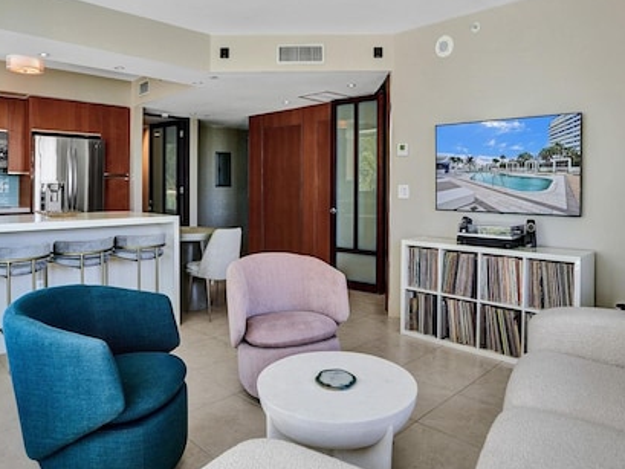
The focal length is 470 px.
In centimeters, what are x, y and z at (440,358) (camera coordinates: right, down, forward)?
(93, 89, 359)

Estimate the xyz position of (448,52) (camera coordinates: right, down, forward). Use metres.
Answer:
(1.16, -1.57, 3.95)

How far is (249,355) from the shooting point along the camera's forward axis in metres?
2.77

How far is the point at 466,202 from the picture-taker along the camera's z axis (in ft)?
12.9

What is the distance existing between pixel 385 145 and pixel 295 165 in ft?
5.45

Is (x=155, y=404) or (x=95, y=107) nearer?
(x=155, y=404)

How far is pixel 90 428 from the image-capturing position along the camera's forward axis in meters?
1.76

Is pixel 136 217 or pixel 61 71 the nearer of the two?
pixel 136 217

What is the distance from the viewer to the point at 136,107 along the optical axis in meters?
6.41

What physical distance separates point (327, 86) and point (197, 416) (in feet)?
11.7

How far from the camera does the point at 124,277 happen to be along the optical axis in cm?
415

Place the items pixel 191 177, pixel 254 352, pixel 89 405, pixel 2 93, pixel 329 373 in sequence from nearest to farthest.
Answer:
pixel 89 405
pixel 329 373
pixel 254 352
pixel 2 93
pixel 191 177

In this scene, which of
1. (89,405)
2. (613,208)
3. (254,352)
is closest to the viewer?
(89,405)

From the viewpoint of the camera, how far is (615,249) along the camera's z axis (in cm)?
329

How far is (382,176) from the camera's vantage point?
522cm

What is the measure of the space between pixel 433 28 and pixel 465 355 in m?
2.73

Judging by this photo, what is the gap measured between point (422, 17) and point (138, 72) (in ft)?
9.01

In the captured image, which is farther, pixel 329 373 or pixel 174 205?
pixel 174 205

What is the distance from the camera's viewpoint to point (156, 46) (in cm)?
401

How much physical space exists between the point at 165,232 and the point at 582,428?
139 inches

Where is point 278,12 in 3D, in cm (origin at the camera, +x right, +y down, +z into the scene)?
(-28, -185, 375)

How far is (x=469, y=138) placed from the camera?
3.85 metres

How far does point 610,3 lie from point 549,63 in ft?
1.67
